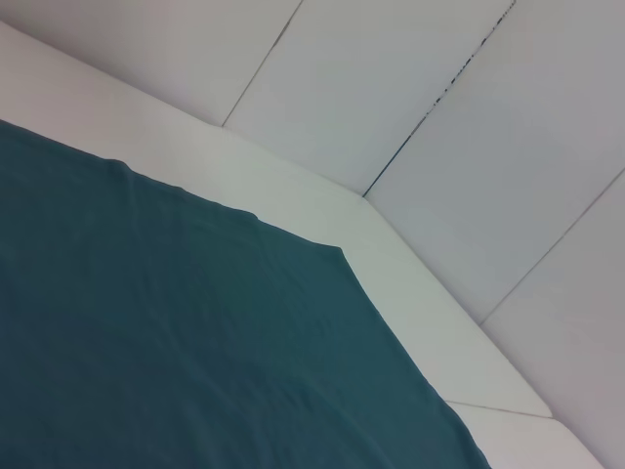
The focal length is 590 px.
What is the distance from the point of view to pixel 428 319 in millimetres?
876

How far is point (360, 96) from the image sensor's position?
1112 millimetres

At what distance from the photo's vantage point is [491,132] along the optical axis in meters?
1.108

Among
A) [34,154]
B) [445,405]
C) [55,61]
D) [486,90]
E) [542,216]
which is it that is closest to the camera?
[34,154]

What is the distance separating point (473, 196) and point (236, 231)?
57.3cm

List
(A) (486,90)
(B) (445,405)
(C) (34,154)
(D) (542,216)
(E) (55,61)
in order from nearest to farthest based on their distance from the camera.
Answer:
(C) (34,154) → (B) (445,405) → (E) (55,61) → (D) (542,216) → (A) (486,90)

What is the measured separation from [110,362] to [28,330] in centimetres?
5.4

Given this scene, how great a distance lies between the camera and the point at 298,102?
41.50 inches

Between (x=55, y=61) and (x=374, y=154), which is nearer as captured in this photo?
(x=55, y=61)

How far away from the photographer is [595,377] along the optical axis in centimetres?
88.1

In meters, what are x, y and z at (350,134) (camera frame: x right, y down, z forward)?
(0.085, -0.204, 1.158)

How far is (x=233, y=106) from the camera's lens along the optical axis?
0.999m

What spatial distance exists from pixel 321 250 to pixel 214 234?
20.3 cm

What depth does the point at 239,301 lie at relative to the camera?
22.17 inches

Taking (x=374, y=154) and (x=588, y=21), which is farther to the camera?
(x=374, y=154)

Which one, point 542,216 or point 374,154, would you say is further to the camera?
point 374,154

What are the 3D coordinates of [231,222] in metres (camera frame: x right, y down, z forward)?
(-0.087, -0.019, 0.695)

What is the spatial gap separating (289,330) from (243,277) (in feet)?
0.246

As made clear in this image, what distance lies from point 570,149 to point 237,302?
697 millimetres

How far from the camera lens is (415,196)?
1.193 meters

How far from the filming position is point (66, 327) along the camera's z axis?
0.391m

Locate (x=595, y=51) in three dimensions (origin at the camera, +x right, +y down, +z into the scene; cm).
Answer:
(48.3, -31.4, 100.5)

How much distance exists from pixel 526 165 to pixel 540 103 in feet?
0.376
